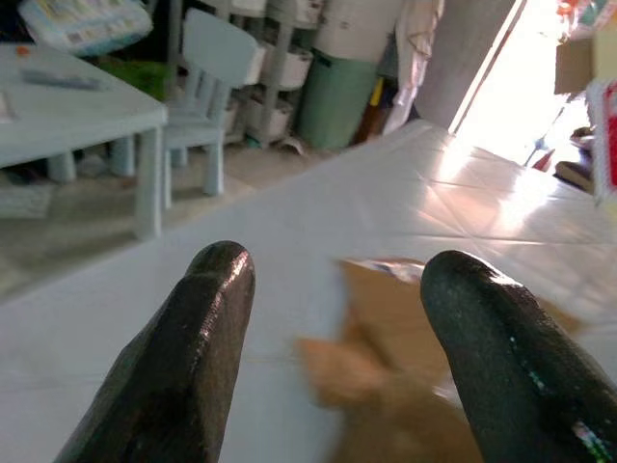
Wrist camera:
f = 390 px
(1) depth of the point at (341, 177)
Solution: about 0.373 m
(2) From the camera's point of view, how much farther is the point at (430, 204) than the point at (225, 307)?
Solution: about 0.310 m
(3) whether the point at (329, 360) is farther from the viewer than the point at (580, 274)
(Y/N)
Solution: N
(4) What's the camera depth reading for the point at (64, 324)?
Solution: about 0.163 m
